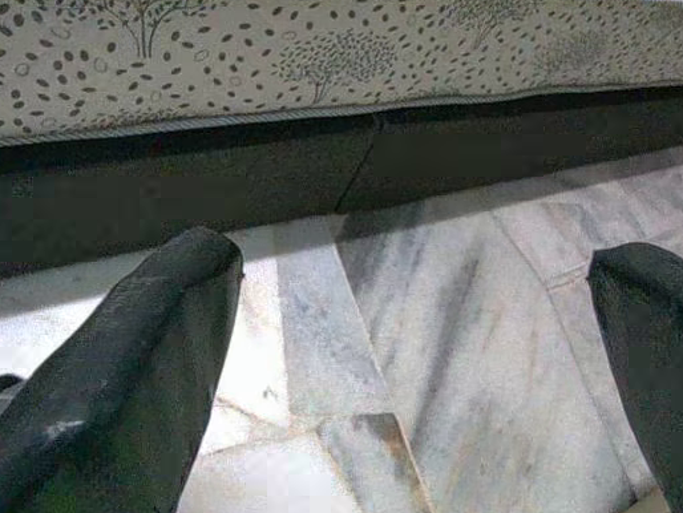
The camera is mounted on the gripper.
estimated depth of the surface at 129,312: 6.8 cm.
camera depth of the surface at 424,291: 71.2 cm.
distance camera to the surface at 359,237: 71.2 cm.
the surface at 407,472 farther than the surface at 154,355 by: 53.9 cm.
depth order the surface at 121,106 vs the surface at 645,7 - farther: The surface at 645,7.
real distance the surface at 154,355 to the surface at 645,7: 61.2 cm.
